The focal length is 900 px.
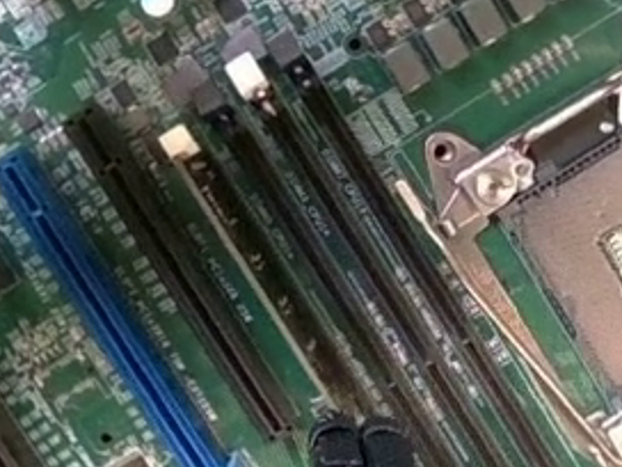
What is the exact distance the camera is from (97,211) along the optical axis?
8.52 inches

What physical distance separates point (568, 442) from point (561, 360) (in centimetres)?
2.1

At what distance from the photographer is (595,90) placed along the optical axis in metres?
0.207

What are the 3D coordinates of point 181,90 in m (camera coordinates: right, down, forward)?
(-0.030, -0.034, 0.209)

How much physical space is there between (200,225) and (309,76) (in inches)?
1.81

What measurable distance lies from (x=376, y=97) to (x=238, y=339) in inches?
2.58

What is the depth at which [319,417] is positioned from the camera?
22.2cm

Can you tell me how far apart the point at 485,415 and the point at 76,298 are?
10.2 centimetres

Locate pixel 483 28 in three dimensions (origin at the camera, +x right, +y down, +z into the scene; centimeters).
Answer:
(3.9, -4.7, 20.4)

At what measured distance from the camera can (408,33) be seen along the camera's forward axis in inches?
8.27

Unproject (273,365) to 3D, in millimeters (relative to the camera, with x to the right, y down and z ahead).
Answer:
(-9, 32, 221)

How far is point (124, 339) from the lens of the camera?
210 mm

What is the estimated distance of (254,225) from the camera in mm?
214

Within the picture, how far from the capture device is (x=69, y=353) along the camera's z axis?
22.1 cm

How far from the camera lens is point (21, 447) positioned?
0.222 metres

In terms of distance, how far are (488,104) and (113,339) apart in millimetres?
104

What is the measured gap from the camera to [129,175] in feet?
0.672

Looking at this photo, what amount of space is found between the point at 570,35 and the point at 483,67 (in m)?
0.022
